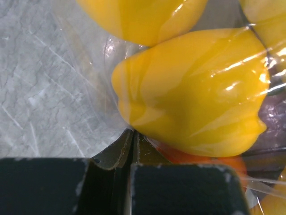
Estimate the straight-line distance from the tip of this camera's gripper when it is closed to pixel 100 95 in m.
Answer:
0.047

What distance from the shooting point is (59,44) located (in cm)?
14.4

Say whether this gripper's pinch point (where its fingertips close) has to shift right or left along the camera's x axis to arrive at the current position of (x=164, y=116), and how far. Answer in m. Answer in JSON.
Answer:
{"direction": "right", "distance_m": 0.021}

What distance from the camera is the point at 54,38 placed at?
14.3 centimetres

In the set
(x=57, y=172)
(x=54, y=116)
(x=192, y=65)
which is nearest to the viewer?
(x=57, y=172)

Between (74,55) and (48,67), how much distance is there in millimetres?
27

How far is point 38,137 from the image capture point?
0.190 m

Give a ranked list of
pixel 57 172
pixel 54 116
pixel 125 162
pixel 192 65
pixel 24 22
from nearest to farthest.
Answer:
pixel 57 172 → pixel 125 162 → pixel 192 65 → pixel 24 22 → pixel 54 116

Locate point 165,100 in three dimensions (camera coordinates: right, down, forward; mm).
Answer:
(14, -5, 109)

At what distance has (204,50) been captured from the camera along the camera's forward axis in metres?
0.095

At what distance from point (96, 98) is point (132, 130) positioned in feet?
0.185

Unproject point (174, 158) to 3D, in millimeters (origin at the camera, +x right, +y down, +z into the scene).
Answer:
(23, 36, 124)

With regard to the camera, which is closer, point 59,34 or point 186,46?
point 186,46

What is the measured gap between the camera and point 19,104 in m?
0.174

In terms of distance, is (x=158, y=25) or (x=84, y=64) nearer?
(x=158, y=25)

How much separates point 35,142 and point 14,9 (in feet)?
0.431

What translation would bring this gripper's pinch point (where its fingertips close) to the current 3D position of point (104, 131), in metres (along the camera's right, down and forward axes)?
(-0.034, 0.005, 0.031)

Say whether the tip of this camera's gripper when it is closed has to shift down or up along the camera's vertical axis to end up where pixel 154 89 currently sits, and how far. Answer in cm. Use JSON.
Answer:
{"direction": "up", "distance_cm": 2.9}

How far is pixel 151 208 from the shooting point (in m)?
0.029

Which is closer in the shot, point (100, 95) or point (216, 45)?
point (216, 45)

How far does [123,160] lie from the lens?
0.077 meters

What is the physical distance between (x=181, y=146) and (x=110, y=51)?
9.3cm

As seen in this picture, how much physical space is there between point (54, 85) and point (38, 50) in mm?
32

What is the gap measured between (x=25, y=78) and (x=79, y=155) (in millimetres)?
96

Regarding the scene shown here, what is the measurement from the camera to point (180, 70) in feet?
0.323

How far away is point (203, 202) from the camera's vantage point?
2.9 centimetres

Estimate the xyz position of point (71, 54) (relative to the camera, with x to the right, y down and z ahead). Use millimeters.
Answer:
(-60, -46, 148)
